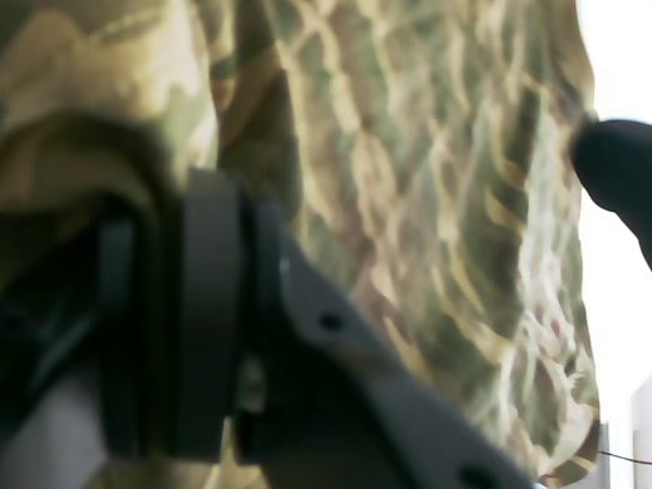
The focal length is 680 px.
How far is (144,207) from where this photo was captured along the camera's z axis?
3.91 inches

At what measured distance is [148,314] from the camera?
96 millimetres

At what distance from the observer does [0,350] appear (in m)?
0.074

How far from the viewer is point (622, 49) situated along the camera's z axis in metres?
0.661

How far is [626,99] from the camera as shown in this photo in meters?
0.674

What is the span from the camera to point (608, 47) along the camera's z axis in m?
0.631
